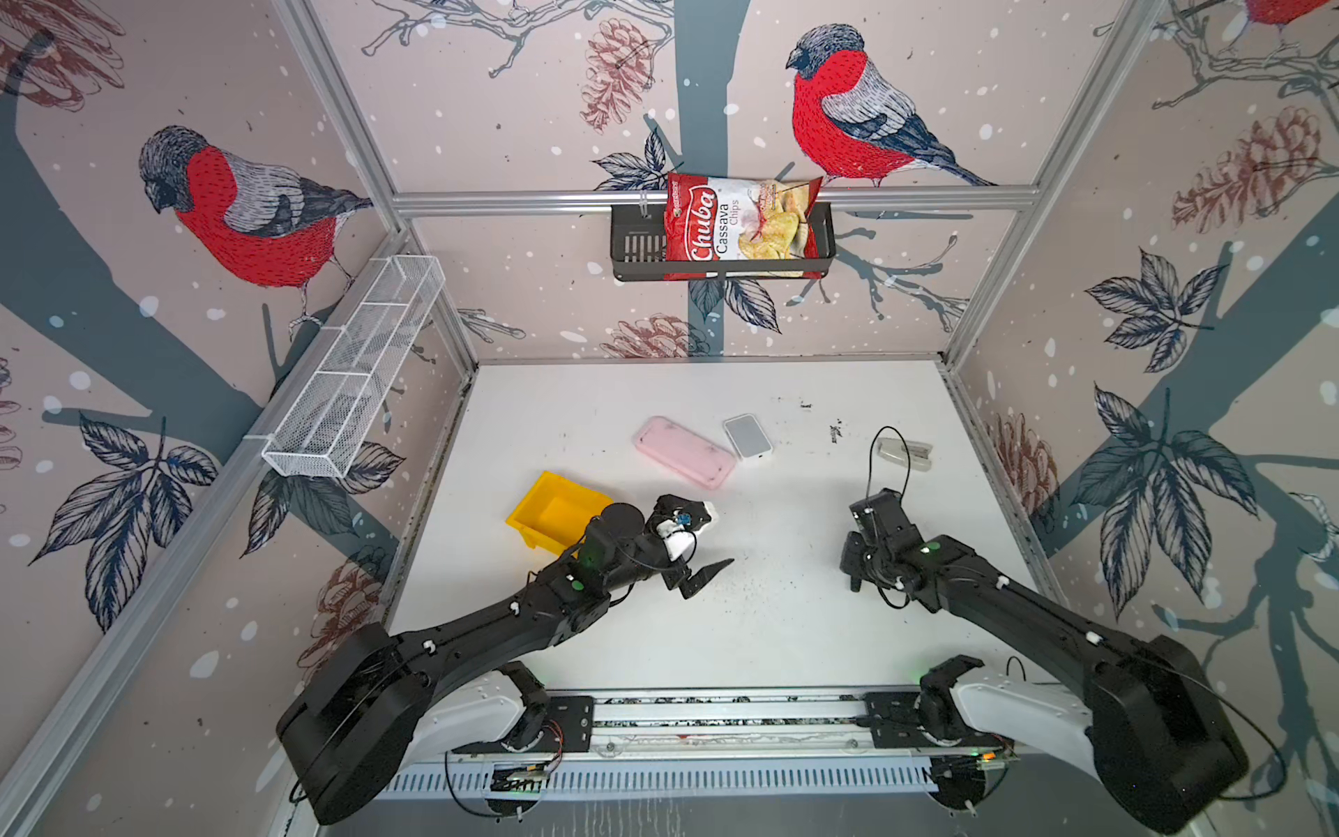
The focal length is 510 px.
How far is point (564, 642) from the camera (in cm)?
60.9
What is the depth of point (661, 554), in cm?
69.4
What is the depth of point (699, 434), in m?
1.08
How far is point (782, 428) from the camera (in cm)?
110.5
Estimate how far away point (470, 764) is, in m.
0.72
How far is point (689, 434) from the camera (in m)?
1.07
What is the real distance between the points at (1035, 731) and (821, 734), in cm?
30.3
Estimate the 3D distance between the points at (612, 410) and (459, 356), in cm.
41.0
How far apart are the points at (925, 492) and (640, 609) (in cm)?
60.6
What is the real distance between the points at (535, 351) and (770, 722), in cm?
92.5
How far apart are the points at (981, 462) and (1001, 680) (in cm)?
55.1
